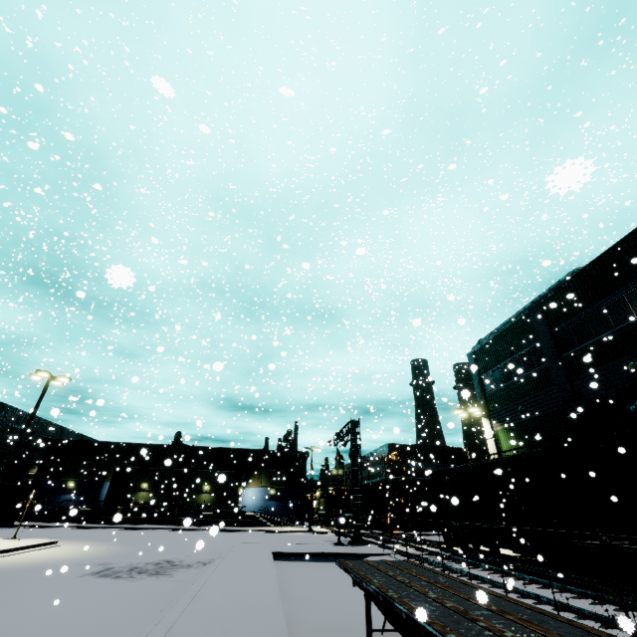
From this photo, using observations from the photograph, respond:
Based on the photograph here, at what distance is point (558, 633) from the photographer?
3.74m

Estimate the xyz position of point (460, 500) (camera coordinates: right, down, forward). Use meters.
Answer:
(9.06, 11.60, 20.34)

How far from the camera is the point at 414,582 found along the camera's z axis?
6.16 metres

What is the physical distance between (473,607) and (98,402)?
7.47m

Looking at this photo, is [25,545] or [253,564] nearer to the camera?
[253,564]

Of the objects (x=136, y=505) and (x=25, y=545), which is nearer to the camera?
(x=25, y=545)

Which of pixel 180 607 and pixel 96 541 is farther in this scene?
pixel 96 541

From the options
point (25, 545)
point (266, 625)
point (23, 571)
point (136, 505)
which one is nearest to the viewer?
point (266, 625)

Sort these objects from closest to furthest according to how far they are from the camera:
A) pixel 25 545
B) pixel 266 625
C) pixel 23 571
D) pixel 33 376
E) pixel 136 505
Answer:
pixel 266 625
pixel 23 571
pixel 25 545
pixel 33 376
pixel 136 505

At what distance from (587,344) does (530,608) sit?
18657mm

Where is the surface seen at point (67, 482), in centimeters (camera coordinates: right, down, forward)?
(-3812, 2484, 4831)

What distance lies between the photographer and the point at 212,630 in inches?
270

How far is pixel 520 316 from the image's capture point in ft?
77.1

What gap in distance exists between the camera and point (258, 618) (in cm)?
768

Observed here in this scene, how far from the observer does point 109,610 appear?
8836mm

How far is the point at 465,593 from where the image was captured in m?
5.37

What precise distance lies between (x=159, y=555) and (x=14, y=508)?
2983 cm

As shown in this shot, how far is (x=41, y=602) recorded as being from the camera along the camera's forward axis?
9344 mm

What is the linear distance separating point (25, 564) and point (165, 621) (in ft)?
43.8

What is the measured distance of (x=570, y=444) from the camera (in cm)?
1875

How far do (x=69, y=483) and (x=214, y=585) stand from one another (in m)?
53.4

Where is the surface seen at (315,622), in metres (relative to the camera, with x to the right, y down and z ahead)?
(-0.10, 8.64, 9.05)

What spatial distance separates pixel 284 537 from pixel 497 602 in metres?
31.9
